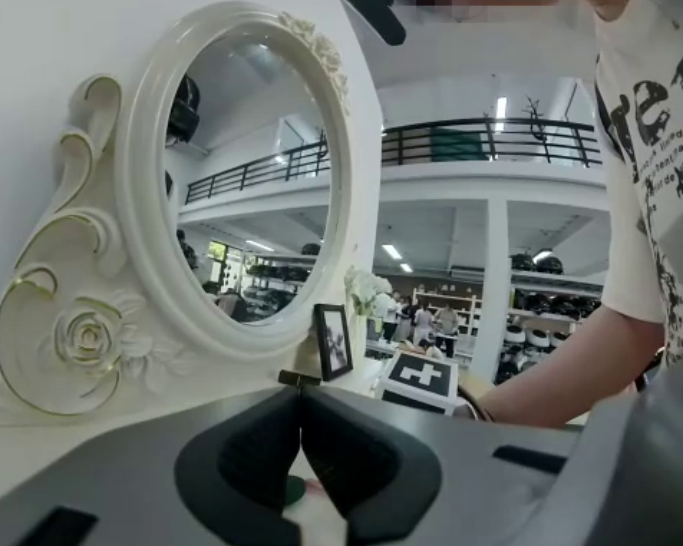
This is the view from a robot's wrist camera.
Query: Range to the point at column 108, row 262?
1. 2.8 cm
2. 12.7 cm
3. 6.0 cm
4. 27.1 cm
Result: 2. 12.7 cm
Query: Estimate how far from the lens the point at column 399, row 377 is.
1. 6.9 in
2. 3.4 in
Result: 1. 6.9 in
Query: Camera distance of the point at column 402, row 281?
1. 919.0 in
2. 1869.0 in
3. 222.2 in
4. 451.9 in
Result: 3. 222.2 in
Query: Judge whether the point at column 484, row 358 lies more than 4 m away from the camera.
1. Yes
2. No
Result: 2. No
